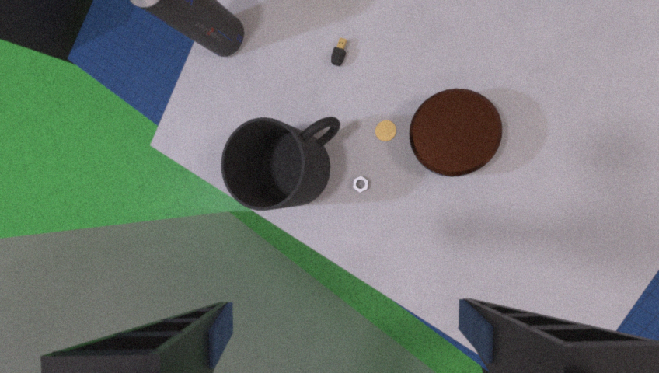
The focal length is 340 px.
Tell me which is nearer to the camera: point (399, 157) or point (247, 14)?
point (399, 157)

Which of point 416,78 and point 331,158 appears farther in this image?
point 331,158

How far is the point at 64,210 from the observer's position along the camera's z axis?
154.0 centimetres

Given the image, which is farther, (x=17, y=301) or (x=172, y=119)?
(x=17, y=301)

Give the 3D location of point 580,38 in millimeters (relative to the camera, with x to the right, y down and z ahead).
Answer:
(239, -141, 321)

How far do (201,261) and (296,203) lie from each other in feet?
2.10

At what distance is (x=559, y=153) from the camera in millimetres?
326

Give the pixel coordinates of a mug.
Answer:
(277, 163)

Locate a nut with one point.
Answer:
[356, 182]

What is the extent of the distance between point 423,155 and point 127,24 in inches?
18.25

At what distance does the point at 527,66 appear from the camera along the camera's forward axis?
1.097 feet

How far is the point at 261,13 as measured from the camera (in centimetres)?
42.2

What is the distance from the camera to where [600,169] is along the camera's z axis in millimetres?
316

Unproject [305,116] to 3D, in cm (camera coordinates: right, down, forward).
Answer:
(-2.9, -8.5, 40.4)

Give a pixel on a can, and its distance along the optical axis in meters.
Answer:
[455,132], 0.321 meters

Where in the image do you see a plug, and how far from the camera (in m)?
[339, 53], 0.378 m

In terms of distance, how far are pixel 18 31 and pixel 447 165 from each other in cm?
60.4

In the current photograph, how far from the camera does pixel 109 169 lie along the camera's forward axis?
57.45 inches

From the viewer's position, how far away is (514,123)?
1.107ft

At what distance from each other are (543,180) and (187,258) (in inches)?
31.95

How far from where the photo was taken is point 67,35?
1.722ft

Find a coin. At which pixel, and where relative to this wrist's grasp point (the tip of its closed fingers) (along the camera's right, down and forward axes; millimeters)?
(385, 130), offset (56, -112, 242)
